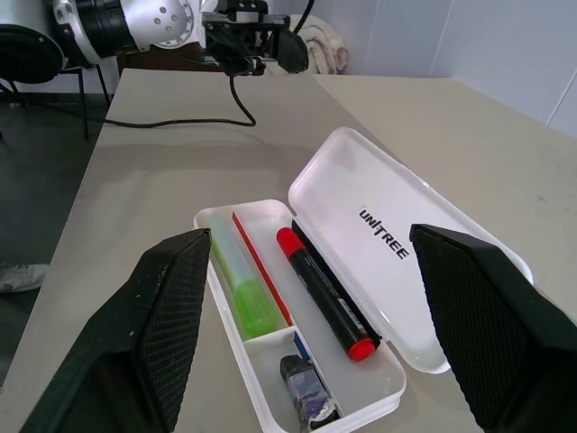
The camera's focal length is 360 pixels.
### The red marker seen at (352, 334): how wide (centimeters)?
1.7 centimetres

### In terms of distance to the camera, which is greater: the red cap seen at (287, 238) or the red marker seen at (352, 334)?
[A] the red cap
[B] the red marker
A

### So how far away from us is the lime-green highlighter seen at (257, 315) in this picture?
[A] 25.3 centimetres
[B] 87.8 centimetres
[C] 163.3 centimetres
[D] 47.2 centimetres
A

